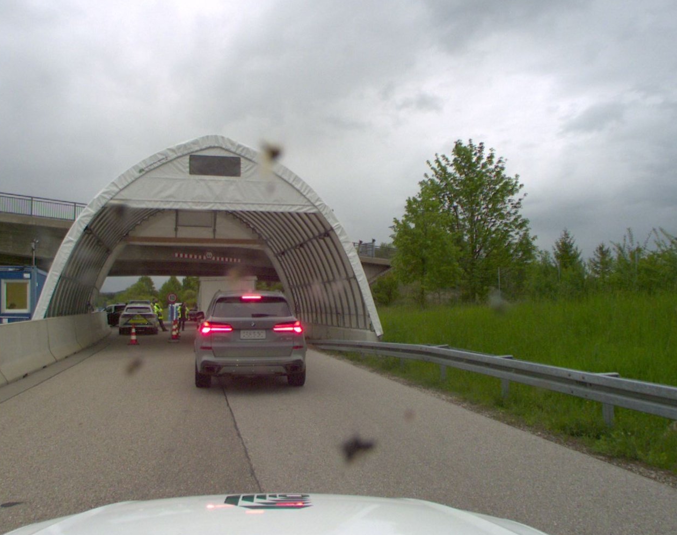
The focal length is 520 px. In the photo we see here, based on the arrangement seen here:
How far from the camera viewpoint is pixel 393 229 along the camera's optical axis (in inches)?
1132

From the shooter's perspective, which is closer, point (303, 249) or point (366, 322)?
point (366, 322)

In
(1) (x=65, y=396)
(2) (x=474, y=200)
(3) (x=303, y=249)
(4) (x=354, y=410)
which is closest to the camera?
(4) (x=354, y=410)

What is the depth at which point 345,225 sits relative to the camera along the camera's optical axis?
56.1 ft

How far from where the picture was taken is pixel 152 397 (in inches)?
310

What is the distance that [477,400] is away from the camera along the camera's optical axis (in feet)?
27.0

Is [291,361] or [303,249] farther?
[303,249]

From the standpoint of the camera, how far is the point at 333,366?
40.7 feet

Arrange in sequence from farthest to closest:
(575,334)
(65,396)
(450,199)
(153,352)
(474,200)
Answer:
(450,199) > (474,200) > (153,352) > (575,334) > (65,396)

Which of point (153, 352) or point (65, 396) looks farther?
point (153, 352)

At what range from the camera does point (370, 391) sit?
896 centimetres

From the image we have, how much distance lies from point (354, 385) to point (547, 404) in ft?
11.0

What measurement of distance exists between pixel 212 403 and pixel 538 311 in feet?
27.4

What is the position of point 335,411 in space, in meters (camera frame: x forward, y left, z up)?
(7.19, 0.09, -1.97)

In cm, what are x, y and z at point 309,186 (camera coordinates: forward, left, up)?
(1698, 104, 256)

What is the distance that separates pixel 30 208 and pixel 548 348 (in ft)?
92.8

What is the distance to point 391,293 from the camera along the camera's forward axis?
37.8 m

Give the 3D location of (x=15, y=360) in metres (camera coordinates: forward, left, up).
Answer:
(10.03, 6.85, -1.94)

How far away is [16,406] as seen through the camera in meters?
6.98

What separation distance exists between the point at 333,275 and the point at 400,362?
8.25 m

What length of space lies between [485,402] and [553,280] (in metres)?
13.7

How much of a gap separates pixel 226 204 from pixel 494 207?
20397 millimetres

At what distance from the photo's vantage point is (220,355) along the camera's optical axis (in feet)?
27.4
